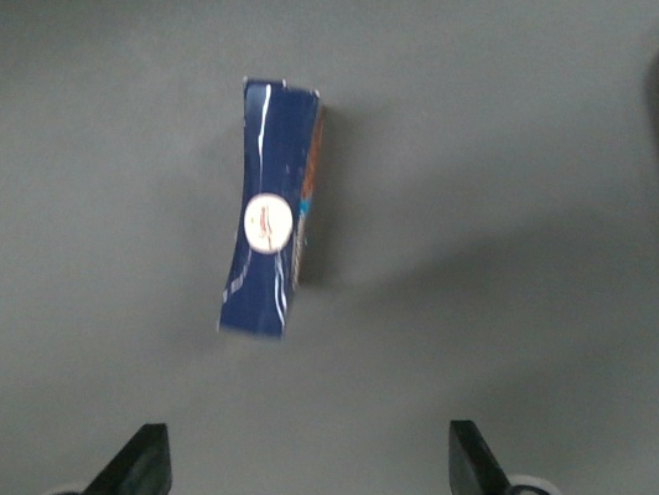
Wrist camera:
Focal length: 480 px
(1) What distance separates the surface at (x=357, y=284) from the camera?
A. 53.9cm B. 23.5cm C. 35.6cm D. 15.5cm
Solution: C
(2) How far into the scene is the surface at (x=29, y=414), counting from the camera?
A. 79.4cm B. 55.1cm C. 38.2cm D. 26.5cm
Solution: C
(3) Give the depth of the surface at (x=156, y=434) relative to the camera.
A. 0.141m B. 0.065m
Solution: A
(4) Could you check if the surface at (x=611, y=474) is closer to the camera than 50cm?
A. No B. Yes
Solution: B
